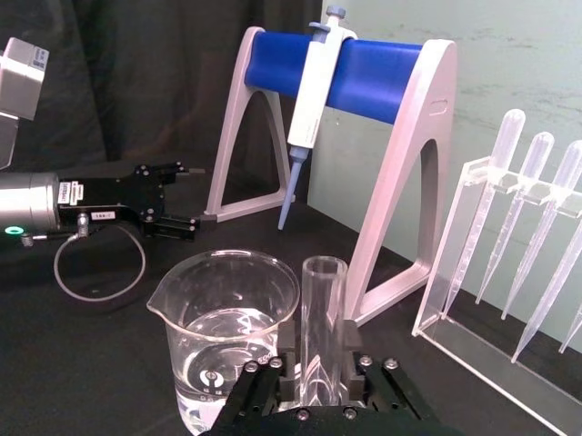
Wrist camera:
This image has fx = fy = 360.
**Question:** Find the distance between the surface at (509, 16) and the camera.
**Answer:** Its depth is about 578 millimetres.

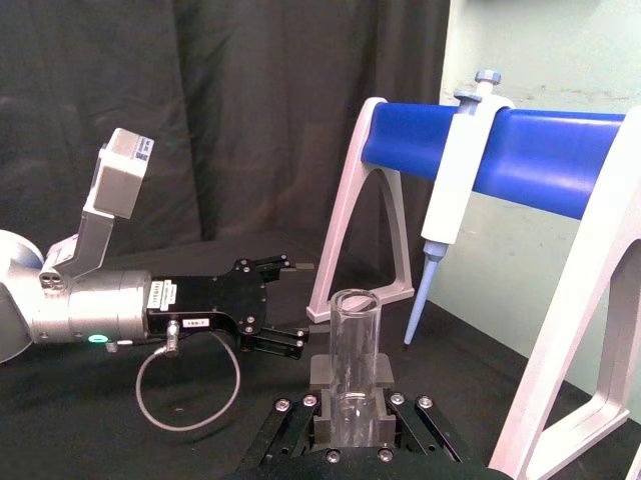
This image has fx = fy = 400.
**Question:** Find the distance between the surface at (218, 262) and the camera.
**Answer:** Its depth is about 694 millimetres.

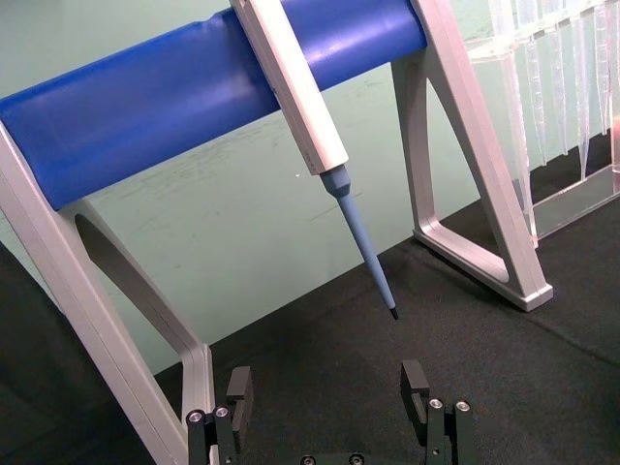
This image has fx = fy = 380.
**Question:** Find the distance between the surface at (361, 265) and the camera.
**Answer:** Its depth is about 438 millimetres.

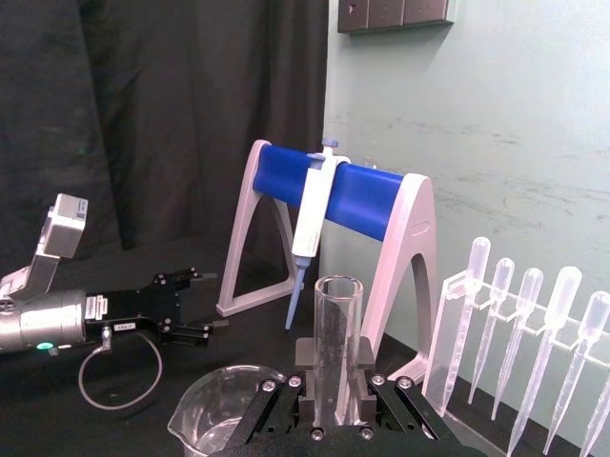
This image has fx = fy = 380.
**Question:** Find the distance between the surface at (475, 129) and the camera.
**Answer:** Its depth is about 699 millimetres.

